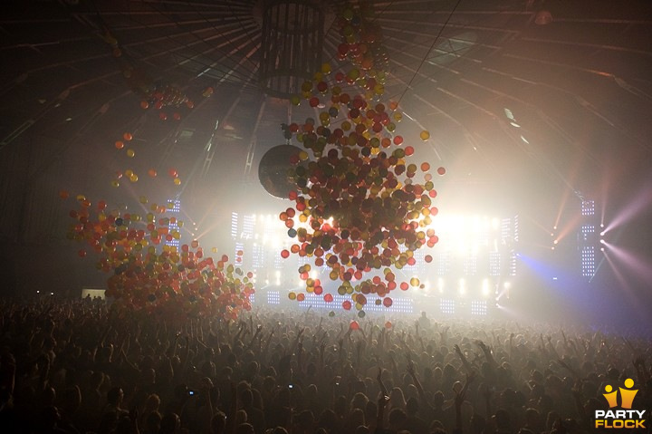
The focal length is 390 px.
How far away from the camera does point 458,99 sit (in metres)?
8.80

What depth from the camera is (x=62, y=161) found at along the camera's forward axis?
1327cm

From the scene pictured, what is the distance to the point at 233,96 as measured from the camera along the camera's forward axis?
9.72 metres

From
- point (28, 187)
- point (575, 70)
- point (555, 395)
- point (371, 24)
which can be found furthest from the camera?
point (28, 187)

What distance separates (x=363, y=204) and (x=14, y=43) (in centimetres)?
712

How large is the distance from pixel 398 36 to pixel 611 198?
31.6 feet

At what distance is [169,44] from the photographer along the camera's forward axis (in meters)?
7.46

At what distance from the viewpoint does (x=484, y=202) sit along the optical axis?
17859mm

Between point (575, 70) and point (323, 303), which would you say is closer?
point (575, 70)

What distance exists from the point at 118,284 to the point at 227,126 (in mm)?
5757

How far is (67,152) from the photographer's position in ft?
43.7

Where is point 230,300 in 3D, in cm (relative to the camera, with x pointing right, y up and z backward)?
(-242, -211, -995)

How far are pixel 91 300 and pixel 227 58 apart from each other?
28.3 ft

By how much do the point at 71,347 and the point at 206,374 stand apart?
1664 mm

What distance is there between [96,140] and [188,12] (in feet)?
31.3

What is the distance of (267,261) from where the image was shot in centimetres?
2070

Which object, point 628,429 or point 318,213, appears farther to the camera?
point 318,213

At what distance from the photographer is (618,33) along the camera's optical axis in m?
5.79

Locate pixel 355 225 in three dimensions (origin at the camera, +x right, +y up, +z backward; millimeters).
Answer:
(488, -135, -6516)

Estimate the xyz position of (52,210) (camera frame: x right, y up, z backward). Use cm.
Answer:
(-907, 21, -1305)

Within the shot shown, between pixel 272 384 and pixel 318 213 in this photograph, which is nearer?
pixel 272 384

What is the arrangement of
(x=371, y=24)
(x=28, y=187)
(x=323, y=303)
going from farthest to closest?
(x=323, y=303) > (x=28, y=187) > (x=371, y=24)

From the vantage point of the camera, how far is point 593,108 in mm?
7797
